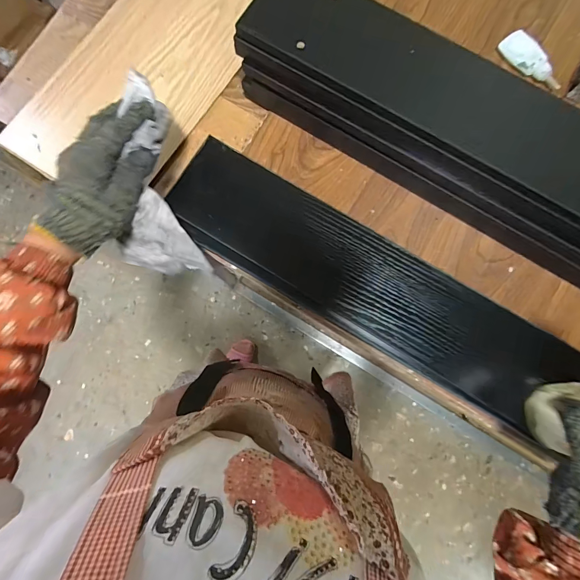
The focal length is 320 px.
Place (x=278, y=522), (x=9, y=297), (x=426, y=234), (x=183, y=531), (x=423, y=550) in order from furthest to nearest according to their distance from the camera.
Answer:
(x=423, y=550)
(x=426, y=234)
(x=9, y=297)
(x=278, y=522)
(x=183, y=531)

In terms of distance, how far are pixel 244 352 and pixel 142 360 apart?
0.378 m

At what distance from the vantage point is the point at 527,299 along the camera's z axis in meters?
0.382

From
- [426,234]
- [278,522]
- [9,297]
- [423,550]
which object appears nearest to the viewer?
[278,522]

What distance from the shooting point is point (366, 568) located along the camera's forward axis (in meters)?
0.187

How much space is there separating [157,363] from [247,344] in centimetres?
33.8

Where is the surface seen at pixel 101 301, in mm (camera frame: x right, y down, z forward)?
(-708, 41, 1220)

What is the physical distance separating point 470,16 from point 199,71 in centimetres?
37.8

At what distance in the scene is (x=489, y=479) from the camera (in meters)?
1.148

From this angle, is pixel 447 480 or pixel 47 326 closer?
pixel 47 326

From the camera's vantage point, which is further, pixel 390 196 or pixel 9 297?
pixel 390 196

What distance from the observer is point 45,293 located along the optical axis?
0.275m

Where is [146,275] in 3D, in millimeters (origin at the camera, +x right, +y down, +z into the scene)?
(-546, -53, 1234)

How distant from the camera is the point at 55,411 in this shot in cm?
114.7

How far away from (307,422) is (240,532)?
19.8 cm

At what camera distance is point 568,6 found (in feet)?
1.480

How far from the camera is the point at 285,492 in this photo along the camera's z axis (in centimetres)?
20.0

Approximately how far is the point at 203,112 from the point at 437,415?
119.5cm

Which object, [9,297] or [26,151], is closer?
[9,297]

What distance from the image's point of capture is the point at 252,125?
1.371ft

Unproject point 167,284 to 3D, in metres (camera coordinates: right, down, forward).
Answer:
(-0.463, -0.022, 1.231)

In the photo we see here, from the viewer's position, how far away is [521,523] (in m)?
0.302

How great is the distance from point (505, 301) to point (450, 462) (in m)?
1.022
